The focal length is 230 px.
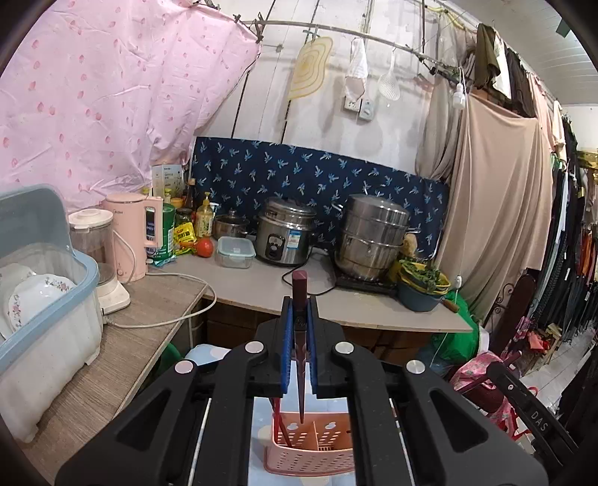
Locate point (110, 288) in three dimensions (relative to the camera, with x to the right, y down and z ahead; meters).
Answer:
(-0.478, 0.116, 0.424)

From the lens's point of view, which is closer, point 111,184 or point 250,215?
point 111,184

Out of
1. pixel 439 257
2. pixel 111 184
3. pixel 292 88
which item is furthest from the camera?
pixel 439 257

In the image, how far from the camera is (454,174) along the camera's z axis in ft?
3.322

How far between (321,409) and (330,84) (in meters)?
1.429

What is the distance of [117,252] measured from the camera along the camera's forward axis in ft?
1.609

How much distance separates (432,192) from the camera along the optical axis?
1.106 m

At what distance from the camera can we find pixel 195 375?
0.062 m

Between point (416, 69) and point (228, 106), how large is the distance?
3.936 ft

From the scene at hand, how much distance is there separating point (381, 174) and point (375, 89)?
21.45 inches

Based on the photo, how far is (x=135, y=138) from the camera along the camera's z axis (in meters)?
0.597

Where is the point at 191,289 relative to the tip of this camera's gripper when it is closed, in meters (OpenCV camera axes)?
(-0.318, 0.103, 0.482)

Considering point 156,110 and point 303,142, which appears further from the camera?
point 303,142

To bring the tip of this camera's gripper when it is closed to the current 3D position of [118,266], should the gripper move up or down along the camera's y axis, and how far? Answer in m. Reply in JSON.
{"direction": "down", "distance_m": 0.034}

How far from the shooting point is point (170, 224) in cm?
71.1

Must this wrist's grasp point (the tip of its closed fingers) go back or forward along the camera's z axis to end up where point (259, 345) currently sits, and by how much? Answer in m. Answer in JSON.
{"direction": "back", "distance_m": 0.051}

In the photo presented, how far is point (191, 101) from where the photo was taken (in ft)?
2.665

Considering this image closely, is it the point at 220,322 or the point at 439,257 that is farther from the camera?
the point at 439,257

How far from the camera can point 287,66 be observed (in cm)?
103.5

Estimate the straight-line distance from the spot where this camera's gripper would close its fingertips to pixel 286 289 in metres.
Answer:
0.688

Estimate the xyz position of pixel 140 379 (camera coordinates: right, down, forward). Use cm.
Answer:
(-28.9, 24.9, 28.7)

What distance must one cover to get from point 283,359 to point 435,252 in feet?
4.229

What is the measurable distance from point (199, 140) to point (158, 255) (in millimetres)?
702

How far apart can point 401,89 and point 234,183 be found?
114.5cm

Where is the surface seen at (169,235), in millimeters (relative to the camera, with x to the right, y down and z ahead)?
(-462, -24, 724)

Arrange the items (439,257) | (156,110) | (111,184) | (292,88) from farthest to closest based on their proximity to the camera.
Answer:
1. (439,257)
2. (292,88)
3. (156,110)
4. (111,184)

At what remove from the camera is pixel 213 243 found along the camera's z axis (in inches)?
40.57
